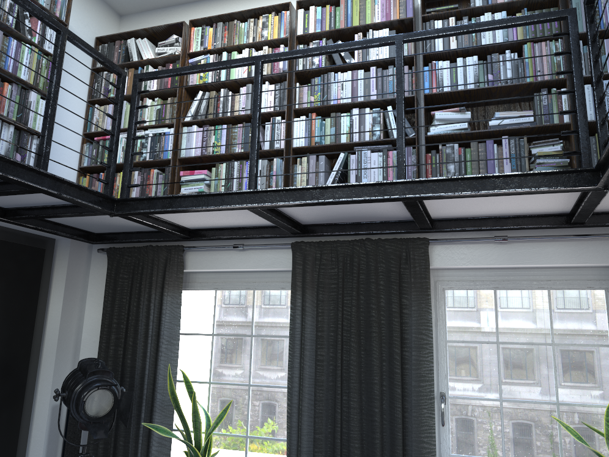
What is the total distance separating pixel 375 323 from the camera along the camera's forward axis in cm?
345

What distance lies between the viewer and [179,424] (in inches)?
159

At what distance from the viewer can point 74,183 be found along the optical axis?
294 centimetres

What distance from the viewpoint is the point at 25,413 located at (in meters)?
3.91

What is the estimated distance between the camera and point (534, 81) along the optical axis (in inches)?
128

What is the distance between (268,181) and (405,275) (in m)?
1.12

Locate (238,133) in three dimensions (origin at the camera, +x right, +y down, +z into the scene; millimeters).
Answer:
(-480, -687, 3901)

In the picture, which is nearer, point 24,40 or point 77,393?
point 77,393

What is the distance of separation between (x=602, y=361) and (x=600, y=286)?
0.44 meters

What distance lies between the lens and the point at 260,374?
391cm

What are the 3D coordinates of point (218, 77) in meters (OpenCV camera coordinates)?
(-0.65, -1.14, 4.06)

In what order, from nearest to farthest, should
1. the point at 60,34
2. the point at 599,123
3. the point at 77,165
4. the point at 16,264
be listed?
the point at 599,123
the point at 60,34
the point at 16,264
the point at 77,165

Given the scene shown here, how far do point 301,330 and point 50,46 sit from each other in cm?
261

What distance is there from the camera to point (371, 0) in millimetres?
3758

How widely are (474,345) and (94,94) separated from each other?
11.5 ft

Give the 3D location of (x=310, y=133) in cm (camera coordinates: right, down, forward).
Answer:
(4, -66, 371)

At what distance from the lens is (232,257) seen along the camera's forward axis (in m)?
4.01

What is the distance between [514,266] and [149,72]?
2615mm

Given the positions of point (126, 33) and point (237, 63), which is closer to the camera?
point (237, 63)

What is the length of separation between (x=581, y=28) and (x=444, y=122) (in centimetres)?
97

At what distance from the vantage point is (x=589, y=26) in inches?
99.1

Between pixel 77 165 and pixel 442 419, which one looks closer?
pixel 442 419

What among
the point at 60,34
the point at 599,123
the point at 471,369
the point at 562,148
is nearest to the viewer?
the point at 599,123
